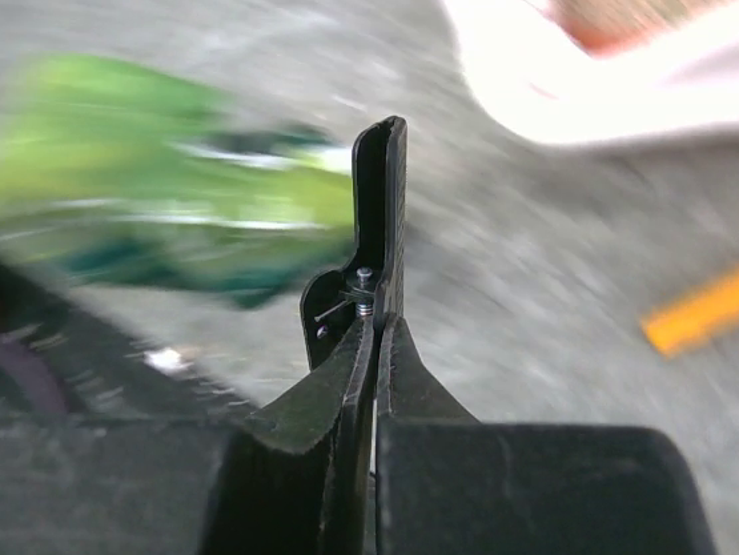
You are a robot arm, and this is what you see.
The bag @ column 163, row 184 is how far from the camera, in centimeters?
25.1 centimeters
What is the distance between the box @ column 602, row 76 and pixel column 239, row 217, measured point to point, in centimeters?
19.3 centimeters
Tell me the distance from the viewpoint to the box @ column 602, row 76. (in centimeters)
25.3 centimeters
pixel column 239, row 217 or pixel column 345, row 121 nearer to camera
pixel column 239, row 217
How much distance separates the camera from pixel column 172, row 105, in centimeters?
27.9 centimeters
